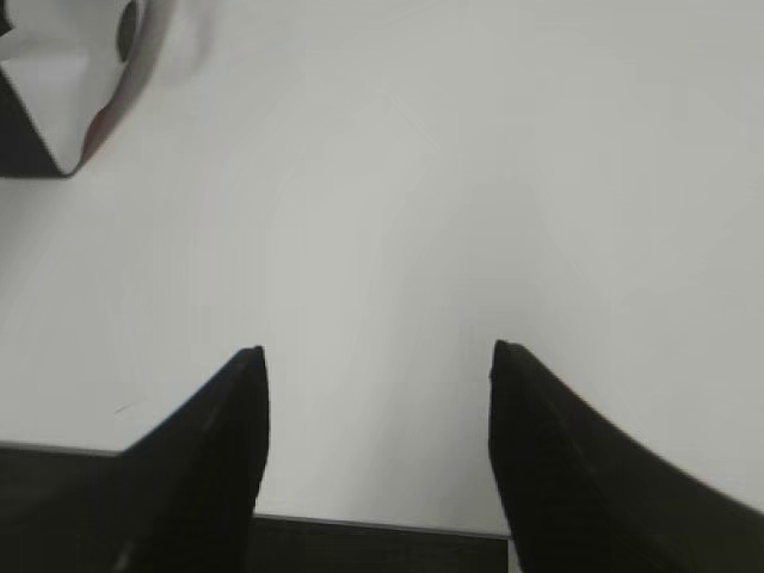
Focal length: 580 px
vertical gripper-frame offset to the bag at pixel x=67, y=50? Round it. 4 cm up
the depth at the bag at pixel x=67, y=50? Round it. 39 cm
Left or right: which way must the jaws travel to line up with the bag at pixel x=67, y=50? left
